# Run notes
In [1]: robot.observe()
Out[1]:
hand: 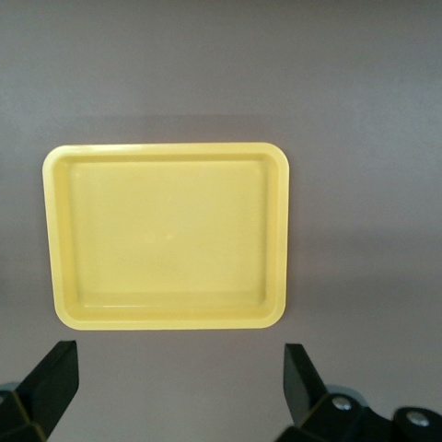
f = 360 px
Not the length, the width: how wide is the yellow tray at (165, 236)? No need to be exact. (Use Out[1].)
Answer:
33 cm
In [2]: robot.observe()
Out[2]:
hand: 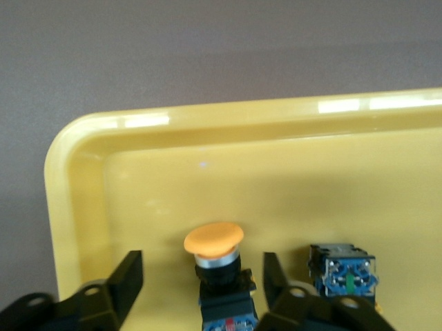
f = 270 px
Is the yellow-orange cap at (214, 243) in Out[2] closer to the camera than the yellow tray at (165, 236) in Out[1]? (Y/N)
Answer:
Y
